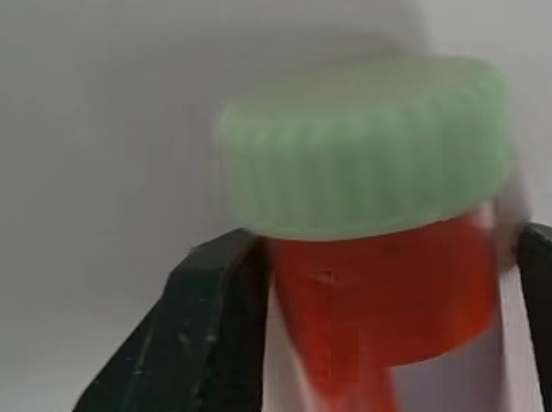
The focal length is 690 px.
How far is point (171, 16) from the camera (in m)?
0.09
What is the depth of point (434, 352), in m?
0.09
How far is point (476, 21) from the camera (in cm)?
9.5
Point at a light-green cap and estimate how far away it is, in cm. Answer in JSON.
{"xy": [370, 145], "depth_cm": 7.4}
